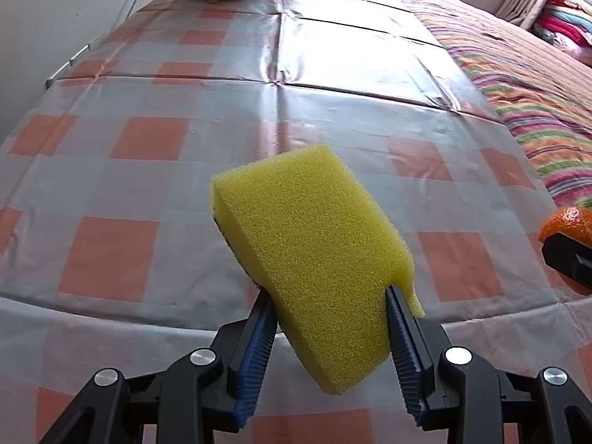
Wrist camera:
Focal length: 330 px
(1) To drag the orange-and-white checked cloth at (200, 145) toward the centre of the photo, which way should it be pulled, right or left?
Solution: right
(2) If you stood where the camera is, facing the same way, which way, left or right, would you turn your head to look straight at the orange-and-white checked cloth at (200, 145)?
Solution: left
